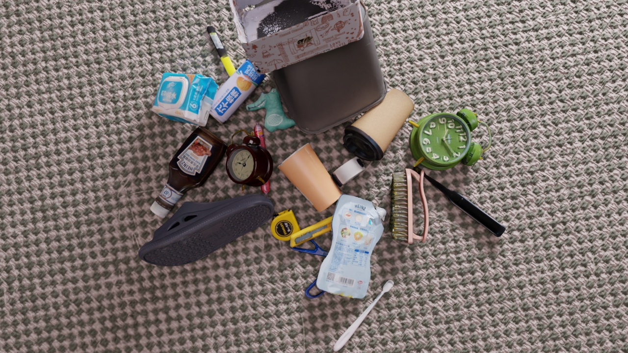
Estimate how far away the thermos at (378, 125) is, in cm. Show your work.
Edges: (398, 90), (355, 156)
Physical size across the view ≈ 15.4 cm
Size in pixels = √((398 - 355)² + (156 - 90)²) = 79 px
Focal length ≈ 450 px
Depth = focal length · physical size / size in pixels = 450 · 15.4 / 79 = 87.7 cm
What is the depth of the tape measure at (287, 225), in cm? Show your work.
Edges: (278, 212), (289, 240)
Physical size across the view ≈ 5.9 cm
Size in pixels = √((289 - 278)² + (240 - 212)²) = 30 px
Depth = focal length · physical size / size in pixels = 450 · 5.9 / 30 = 88.5 cm
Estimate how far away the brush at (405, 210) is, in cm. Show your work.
Edges: (409, 168), (409, 243)
Physical size across the view ≈ 14.7 cm
Size in pixels = 243 - 168 = 75 px
Depth = focal length · physical size / size in pixels = 450 · 14.7 / 75 = 88.2 cm
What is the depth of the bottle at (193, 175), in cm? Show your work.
Edges: (214, 134), (156, 215)
Physical size across the view ≈ 19.9 cm
Size in pixels = √((214 - 156)² + (215 - 134)²) = 100 px
Depth = focal length · physical size / size in pixels = 450 · 19.9 / 100 = 89.5 cm
